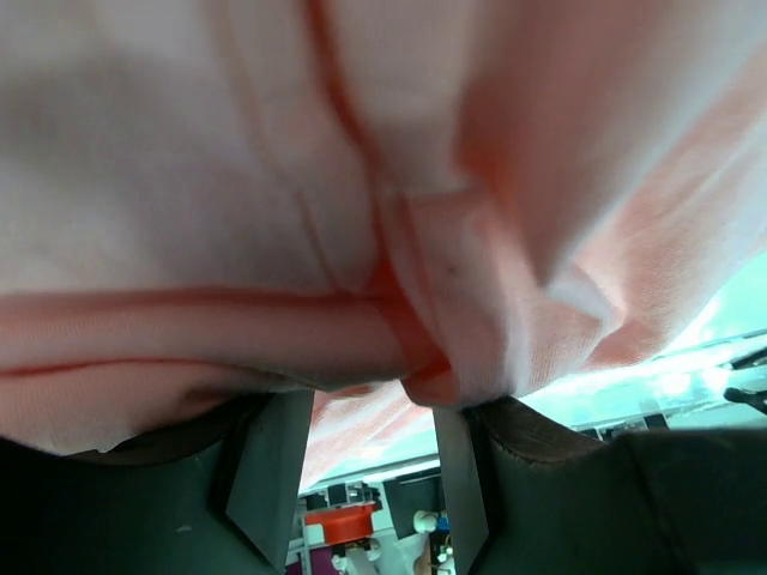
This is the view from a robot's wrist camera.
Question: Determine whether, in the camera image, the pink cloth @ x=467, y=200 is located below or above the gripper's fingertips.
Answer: above

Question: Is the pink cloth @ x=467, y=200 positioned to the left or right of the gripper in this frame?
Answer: right

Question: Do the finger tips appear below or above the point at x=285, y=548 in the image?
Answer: above

